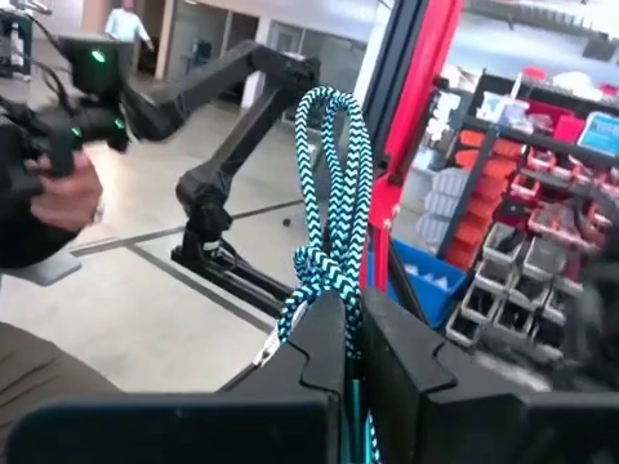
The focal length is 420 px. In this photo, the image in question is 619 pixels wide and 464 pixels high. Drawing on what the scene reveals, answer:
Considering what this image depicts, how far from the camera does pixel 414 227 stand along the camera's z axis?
3142 mm

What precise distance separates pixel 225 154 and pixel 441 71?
41.4 centimetres

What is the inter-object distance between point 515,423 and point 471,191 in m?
2.586

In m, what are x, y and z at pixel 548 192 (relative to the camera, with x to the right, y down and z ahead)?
(1.172, -0.192, 2.032)

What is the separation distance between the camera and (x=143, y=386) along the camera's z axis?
5.184 feet

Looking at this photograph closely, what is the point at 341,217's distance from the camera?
11.8 centimetres

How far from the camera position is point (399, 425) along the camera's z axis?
0.069 m

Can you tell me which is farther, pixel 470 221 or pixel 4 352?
pixel 470 221

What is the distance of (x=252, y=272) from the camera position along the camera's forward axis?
2.376 feet

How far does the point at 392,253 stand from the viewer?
514 mm

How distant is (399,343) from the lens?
7.2 cm

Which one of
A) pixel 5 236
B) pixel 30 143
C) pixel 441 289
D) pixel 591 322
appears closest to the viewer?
pixel 591 322

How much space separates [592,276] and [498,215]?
1975 millimetres

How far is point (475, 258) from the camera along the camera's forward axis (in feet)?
7.569

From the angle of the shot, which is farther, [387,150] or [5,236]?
[5,236]

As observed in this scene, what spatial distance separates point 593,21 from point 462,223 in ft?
9.551

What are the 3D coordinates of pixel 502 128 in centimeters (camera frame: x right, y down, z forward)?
(105.8, -56.9, 228.1)
